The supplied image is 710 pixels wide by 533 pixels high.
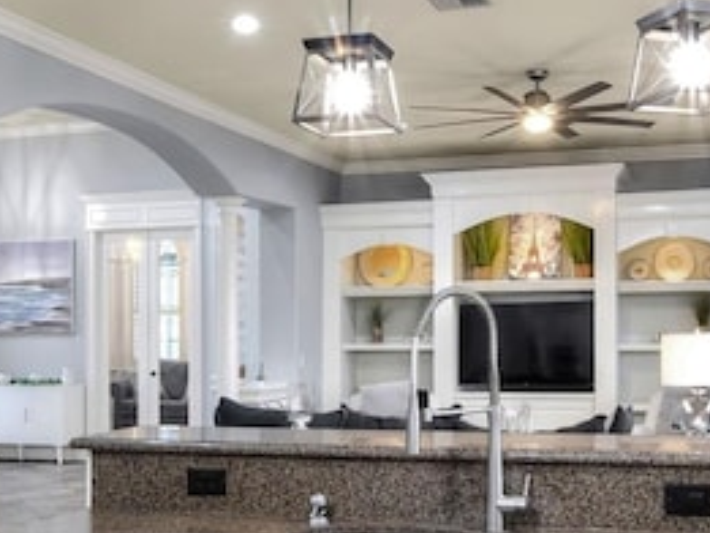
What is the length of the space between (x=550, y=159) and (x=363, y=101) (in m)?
5.71

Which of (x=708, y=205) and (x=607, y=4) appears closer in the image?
(x=607, y=4)

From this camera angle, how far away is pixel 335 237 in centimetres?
825

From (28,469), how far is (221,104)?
4263 millimetres

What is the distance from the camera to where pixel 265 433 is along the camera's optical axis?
2849 mm

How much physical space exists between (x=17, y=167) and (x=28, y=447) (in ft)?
8.14

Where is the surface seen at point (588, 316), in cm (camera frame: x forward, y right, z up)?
(763, 180, -39)

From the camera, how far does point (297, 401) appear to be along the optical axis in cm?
801

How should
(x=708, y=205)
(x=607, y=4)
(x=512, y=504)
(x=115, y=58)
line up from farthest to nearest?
(x=708, y=205) → (x=115, y=58) → (x=607, y=4) → (x=512, y=504)

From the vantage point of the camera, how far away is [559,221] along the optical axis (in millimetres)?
7818

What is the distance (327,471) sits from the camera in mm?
2511

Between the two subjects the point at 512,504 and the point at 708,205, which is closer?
the point at 512,504

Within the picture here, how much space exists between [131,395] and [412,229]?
2.88 metres

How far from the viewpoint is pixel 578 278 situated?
769cm

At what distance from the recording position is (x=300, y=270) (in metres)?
8.03

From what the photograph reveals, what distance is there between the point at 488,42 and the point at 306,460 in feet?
9.93

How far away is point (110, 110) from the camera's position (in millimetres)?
5534

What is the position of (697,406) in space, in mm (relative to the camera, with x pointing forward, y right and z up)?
(5938, 2072, -846)

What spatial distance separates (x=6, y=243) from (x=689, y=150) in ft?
19.0

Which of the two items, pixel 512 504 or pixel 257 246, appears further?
pixel 257 246

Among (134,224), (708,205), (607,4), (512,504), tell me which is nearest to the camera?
(512,504)

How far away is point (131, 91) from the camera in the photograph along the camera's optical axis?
5.67 metres

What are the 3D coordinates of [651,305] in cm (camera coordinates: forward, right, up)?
(783, 234, -31)
